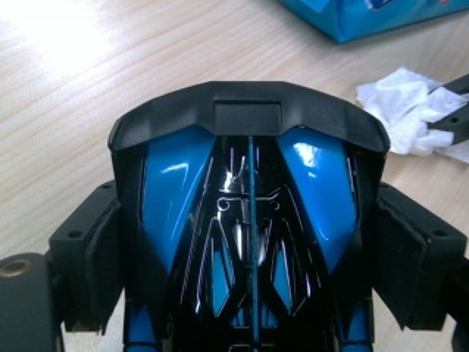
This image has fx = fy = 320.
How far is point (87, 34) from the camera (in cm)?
22.5
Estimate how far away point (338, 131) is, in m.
0.074
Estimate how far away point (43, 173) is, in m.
0.169
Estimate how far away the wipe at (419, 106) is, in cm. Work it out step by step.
True span ≈ 4.5 cm
Endpoints: (413, 154), (423, 76)
Span in pixels = √((423 - 413)² + (154 - 76)²) = 79 px
Depth = focal length × true span / span in pixels = 320 × 4.5 / 79 = 18.2 cm
